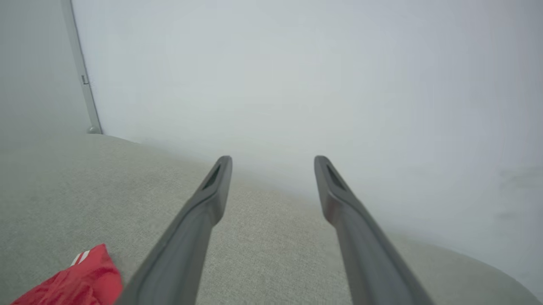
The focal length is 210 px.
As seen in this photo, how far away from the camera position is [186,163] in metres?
0.513

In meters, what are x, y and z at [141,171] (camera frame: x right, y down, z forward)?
(-0.279, 0.051, 0.444)

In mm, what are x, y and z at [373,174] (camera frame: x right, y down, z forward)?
(261, 66, 516)

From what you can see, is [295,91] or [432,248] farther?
[295,91]

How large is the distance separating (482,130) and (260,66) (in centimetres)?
51.0

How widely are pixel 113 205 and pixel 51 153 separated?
29.7 cm

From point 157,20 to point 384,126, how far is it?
0.710 metres

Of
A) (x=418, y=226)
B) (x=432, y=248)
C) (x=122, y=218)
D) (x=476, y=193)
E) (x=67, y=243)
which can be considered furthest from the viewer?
(x=418, y=226)

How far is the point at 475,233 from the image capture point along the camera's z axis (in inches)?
18.21

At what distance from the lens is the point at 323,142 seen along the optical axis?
538 millimetres

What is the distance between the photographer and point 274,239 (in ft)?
1.048

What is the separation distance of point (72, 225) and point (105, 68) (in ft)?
2.428

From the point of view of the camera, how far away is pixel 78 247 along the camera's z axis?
0.865ft

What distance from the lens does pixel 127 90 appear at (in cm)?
77.9

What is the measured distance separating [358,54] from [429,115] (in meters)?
0.201

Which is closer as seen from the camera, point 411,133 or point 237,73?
point 411,133

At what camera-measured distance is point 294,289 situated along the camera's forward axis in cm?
25.2

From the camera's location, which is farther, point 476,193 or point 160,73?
point 160,73

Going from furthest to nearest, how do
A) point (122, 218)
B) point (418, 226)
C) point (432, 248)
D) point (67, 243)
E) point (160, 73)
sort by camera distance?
point (160, 73)
point (418, 226)
point (432, 248)
point (122, 218)
point (67, 243)

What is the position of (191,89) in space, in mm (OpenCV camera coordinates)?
(-247, -188, 651)

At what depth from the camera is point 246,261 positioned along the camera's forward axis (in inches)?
10.95

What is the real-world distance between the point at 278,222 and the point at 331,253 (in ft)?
0.320

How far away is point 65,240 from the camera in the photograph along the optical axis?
0.885ft
